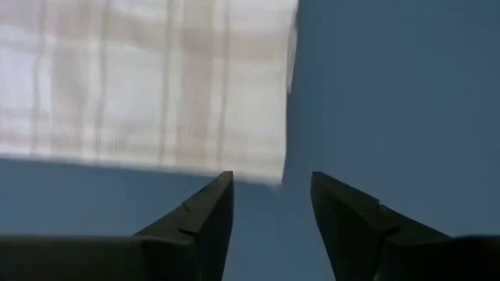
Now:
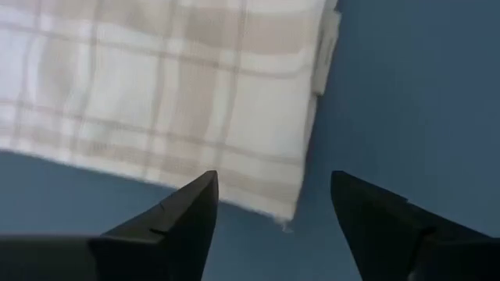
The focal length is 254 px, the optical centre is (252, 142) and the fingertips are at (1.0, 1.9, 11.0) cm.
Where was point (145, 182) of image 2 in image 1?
[161, 170]
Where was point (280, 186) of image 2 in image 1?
[269, 160]
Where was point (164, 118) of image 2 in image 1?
[172, 119]
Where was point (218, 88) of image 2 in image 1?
[213, 92]
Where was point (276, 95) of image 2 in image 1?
[259, 94]
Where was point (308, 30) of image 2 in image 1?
[279, 42]
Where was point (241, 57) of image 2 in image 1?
[229, 67]
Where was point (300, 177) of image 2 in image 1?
[283, 151]
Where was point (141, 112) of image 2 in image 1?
[152, 115]
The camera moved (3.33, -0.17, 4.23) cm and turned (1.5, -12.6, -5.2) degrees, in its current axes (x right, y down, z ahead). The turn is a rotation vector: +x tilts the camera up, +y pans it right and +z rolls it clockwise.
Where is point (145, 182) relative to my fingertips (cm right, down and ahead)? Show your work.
Match in image 1: (161, 170)
Lens distortion: small
Without the rotation = (161, 170) rotated by (-1.5, 12.6, 5.2) degrees = (218, 170)
Parallax in x = 218 - 145 = 73 px
Pixels from centre = 218 - 252 = -34 px
Depth = (focal length * move right - pixels from centre * move ahead) / parallax = (254 * 3.33 - (-34) * 4.23) / 73 = (845.82 - (-143.82)) / 73 = 989.64 / 73 = 13.6 cm
Right of the camera = (x - centre x) * depth / focal length = (145 - 252) * 13.6 / 254 = -5.7 cm
Down from the camera = (y - centre y) * depth / focal length = (182 - 142) * 13.6 / 254 = 2.1 cm
From the fingertips = (right, down, depth) - fingertips = (-5.7, 2.1, 13.6) - (1.0, 1.9, 11.0) = (-6.7, 0.2, 2.6) cm
Would the fingertips close on that exact spot? no
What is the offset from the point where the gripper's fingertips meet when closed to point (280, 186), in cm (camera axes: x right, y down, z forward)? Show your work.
Match in image 1: (269, 160)
Lens distortion: small
Without the rotation = (269, 160) rotated by (-1.5, 12.6, 5.2) degrees = (325, 172)
Parallax in x = 325 - 280 = 45 px
Pixels from centre = 325 - 252 = 73 px
Depth = (focal length * move right - pixels from centre * move ahead) / parallax = (254 * 3.33 - 73 * 4.23) / 45 = (845.82 - 308.79) / 45 = 537.03 / 45 = 11.9 cm
Right of the camera = (x - centre x) * depth / focal length = (280 - 252) * 11.9 / 254 = 1.3 cm
Down from the camera = (y - centre y) * depth / focal length = (186 - 142) * 11.9 / 254 = 2.1 cm
From the fingertips = (right, down, depth) - fingertips = (1.3, 2.1, 11.9) - (1.0, 1.9, 11.0) = (0.3, 0.2, 0.9) cm
Would the fingertips close on that exact spot? maybe
